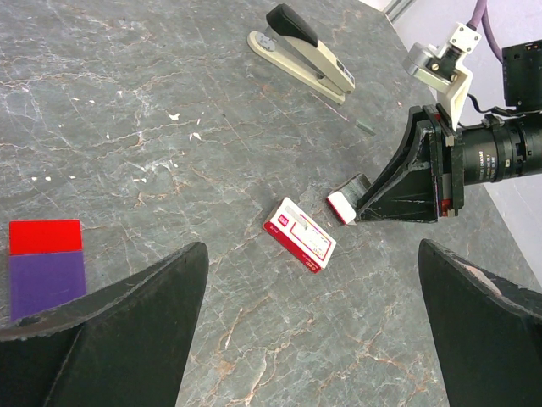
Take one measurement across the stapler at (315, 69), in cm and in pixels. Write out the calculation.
Real size ≈ 14.0 cm
Opposite edges: (268, 25), (345, 97)
Apparent size = √((345 - 268)² + (97 - 25)²) = 105 px
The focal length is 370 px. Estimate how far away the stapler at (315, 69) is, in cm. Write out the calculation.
Distance from the camera = focal length × real size / apparent size = 370 × 14.0 / 105 = 49.3 cm
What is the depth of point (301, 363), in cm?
29.2
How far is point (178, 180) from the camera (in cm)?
30.0
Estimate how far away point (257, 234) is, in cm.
32.4
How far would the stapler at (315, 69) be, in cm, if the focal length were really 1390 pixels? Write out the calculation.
Distance from the camera = focal length × real size / apparent size = 1390 × 14.0 / 105 = 185.3 cm
